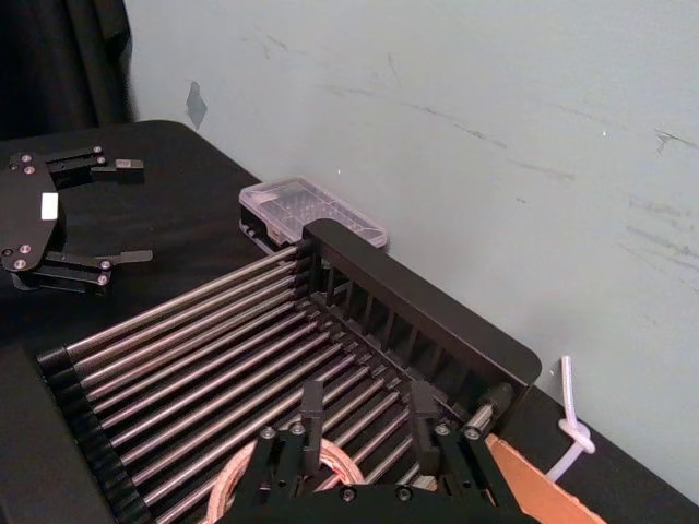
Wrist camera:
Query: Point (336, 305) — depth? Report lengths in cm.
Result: 40 cm.
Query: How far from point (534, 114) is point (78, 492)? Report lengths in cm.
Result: 35 cm.
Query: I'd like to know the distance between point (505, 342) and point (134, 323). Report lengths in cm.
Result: 25 cm.
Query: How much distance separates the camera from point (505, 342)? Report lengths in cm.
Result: 29 cm.
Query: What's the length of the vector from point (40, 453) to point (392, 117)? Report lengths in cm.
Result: 36 cm.
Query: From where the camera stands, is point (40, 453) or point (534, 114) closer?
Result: Point (40, 453).
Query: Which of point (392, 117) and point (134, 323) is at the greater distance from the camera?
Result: Point (392, 117).
